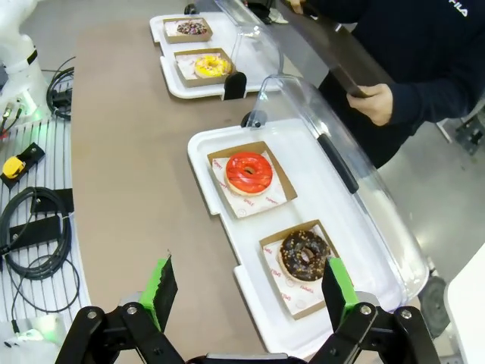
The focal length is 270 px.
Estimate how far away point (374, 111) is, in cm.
45.5
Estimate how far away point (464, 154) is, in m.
2.401
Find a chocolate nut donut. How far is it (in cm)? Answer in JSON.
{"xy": [304, 250], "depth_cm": 45.2}
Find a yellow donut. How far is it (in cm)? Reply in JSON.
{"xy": [209, 66], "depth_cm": 66.0}
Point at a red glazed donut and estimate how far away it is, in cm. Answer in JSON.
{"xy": [248, 170], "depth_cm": 52.2}
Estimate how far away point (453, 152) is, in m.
2.335
